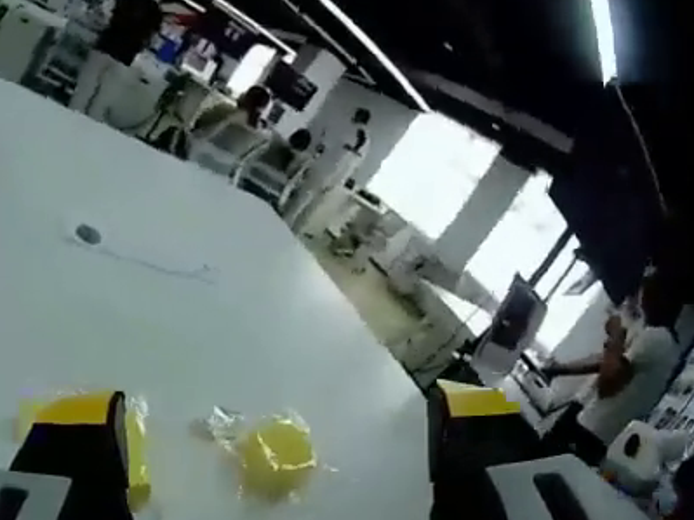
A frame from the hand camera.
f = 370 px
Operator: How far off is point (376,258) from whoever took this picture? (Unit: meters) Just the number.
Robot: 5.53
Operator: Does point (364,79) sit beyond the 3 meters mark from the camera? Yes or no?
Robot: Yes
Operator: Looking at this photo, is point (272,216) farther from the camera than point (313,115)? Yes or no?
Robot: No
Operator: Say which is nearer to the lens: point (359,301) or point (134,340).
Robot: point (134,340)
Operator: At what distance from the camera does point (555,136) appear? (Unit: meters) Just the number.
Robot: 3.66
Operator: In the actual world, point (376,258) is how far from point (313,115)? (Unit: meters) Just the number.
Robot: 3.17
